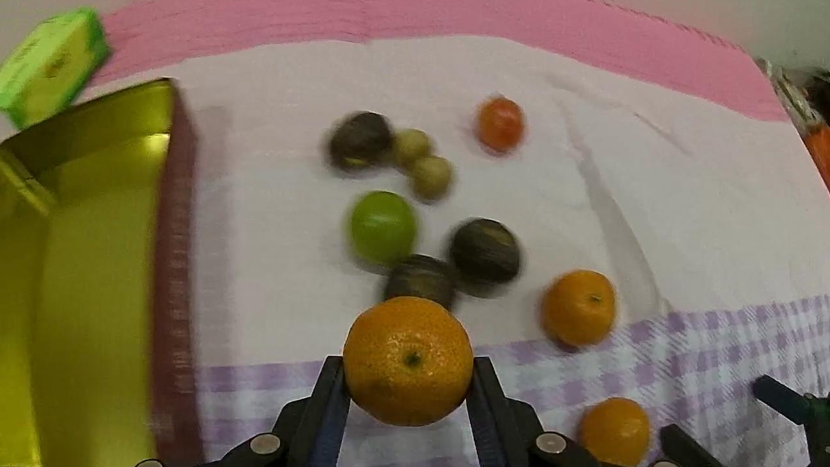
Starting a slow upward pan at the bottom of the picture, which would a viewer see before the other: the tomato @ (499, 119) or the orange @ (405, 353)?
the orange
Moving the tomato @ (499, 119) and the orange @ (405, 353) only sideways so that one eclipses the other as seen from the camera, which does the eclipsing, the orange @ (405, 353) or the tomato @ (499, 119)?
the orange
